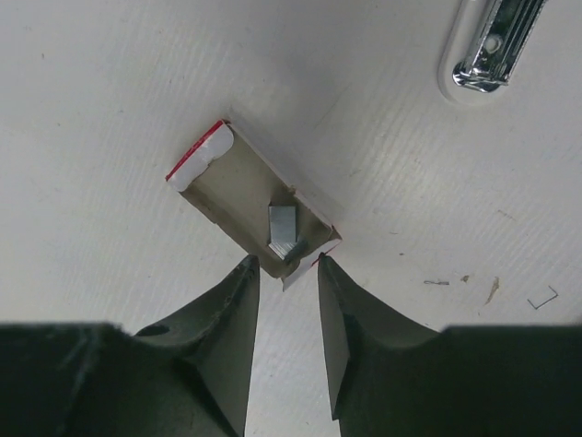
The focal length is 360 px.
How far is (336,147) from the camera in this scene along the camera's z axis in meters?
0.160

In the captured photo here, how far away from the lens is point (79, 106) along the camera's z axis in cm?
16.0

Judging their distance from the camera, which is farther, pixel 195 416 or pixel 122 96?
pixel 122 96

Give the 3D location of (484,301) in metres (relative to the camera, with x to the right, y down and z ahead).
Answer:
(0.100, 0.042, 0.182)

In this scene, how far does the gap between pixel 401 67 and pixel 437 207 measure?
0.065 m

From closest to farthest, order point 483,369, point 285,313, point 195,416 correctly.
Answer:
point 483,369
point 195,416
point 285,313

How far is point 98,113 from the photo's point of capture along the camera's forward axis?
16.1 cm

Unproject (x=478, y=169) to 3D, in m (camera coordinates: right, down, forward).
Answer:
(0.084, -0.022, 0.159)

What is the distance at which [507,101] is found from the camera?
0.490ft

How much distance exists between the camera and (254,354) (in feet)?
0.664

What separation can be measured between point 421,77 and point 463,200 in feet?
0.192

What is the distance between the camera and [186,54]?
0.150 metres

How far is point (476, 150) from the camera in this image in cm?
15.7

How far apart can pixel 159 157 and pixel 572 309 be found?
0.717 feet

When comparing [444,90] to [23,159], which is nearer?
[444,90]

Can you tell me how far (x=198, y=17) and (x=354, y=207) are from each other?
0.105 meters

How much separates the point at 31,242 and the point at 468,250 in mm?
222

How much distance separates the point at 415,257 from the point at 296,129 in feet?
0.279

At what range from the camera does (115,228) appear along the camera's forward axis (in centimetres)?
18.0

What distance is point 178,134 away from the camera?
0.162m

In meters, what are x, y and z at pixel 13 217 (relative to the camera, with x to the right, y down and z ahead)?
(-0.141, -0.001, 0.181)

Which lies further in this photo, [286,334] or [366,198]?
[286,334]

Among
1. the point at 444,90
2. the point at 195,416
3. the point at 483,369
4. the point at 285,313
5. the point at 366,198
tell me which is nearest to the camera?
the point at 483,369
